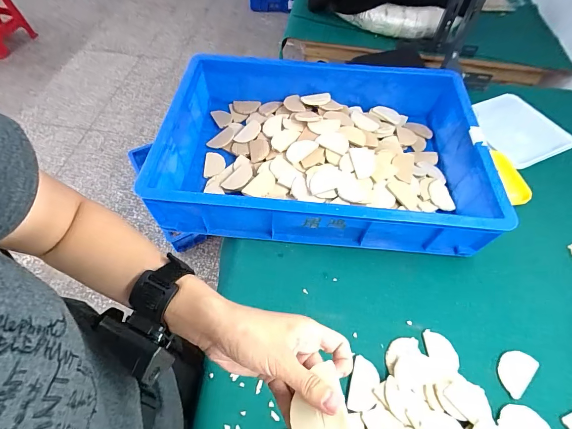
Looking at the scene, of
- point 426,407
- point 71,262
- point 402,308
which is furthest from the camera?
point 402,308

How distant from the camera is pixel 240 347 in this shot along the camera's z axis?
24.3 centimetres

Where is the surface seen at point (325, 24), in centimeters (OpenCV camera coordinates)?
(13.7, -65.5, 108.9)

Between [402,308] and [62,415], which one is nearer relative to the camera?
[62,415]

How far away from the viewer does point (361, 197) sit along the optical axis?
0.59 meters

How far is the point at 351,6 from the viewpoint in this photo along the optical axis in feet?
3.67

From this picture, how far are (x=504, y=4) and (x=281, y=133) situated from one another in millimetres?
1169

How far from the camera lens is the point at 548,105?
0.93m

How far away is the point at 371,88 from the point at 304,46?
412 mm

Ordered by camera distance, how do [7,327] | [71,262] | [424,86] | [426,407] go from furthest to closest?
[424,86] → [426,407] → [71,262] → [7,327]

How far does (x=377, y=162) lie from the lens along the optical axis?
0.63m

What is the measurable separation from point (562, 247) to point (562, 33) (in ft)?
3.03

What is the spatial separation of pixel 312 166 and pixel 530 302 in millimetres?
455

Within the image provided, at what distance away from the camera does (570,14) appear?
1.08m

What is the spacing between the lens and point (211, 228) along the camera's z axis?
580mm

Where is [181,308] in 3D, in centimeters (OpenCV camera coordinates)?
(-8.7, 7.9, 26.5)

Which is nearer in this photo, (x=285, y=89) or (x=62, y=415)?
(x=62, y=415)

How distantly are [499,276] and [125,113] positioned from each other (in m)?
2.01

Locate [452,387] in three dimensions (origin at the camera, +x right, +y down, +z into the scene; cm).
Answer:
(23.8, 24.6, 45.0)

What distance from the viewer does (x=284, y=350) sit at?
0.25 m

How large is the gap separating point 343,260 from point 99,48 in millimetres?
2650

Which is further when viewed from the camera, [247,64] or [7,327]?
[247,64]

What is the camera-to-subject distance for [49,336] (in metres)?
0.17
